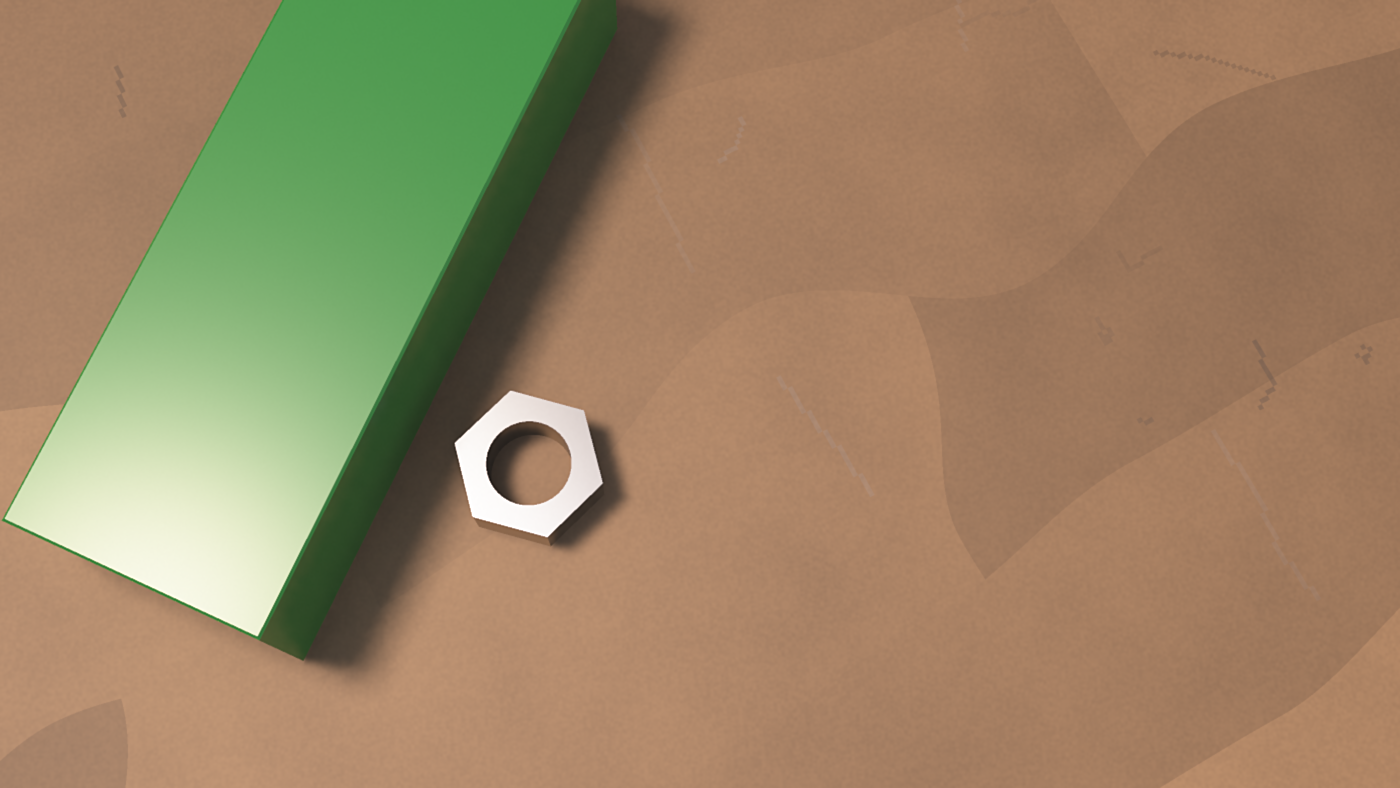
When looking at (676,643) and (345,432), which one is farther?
(676,643)

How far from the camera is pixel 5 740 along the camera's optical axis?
0.931 ft

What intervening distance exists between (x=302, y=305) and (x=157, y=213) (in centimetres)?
5.0

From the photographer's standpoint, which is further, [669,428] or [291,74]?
[669,428]

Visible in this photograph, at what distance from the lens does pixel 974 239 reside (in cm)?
30.3

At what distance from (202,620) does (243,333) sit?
0.163ft

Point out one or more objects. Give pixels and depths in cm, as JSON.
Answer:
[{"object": "nut", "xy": [514, 425], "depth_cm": 28.6}]

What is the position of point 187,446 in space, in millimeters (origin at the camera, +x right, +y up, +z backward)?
(-68, -7, -260)

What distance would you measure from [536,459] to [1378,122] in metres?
0.142

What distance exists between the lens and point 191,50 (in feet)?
1.007

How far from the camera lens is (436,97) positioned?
27.1 cm

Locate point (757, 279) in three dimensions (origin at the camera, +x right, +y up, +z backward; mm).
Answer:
(9, 18, -301)

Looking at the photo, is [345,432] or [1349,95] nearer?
[345,432]

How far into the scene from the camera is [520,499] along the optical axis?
293 millimetres

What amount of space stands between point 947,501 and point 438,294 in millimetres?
83

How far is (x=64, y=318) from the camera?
29.7 cm

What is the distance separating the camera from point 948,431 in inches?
11.68

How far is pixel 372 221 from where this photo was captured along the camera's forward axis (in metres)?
0.267
